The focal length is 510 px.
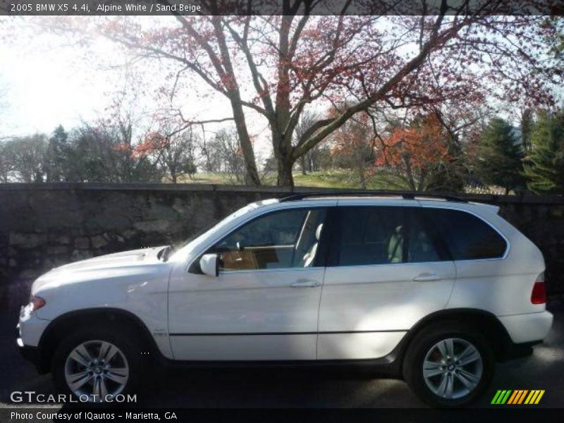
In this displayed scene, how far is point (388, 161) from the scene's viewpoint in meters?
13.8

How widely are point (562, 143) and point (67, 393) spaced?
32.4 metres

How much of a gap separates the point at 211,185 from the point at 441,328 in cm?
451

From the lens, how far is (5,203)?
24.5 feet

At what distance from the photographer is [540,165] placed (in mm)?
32594

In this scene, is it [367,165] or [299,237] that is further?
[367,165]

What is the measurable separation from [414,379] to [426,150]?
11143mm

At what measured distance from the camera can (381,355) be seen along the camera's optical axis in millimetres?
3996

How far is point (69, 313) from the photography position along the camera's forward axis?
3895 mm

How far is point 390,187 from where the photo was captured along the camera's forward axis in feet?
88.9

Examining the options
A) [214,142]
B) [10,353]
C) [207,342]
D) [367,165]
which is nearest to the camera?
[207,342]

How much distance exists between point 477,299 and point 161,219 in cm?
500

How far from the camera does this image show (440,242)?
418 cm

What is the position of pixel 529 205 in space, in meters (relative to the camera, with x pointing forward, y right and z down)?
(7.80, 3.76, -0.09)

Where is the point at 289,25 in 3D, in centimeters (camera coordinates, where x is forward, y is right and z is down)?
(1025, 15, -371)

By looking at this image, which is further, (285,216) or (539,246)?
(539,246)

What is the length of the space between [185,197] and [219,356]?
4079 mm

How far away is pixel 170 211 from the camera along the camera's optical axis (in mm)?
7699

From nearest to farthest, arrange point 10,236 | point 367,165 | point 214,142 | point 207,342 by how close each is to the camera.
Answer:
point 207,342
point 10,236
point 214,142
point 367,165

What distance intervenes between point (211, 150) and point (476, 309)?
15.1 meters

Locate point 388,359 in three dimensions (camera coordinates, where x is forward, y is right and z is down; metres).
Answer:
(3.99, 0.83, 1.15)

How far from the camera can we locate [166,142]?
39.7 ft

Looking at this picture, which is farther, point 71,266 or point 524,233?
point 524,233
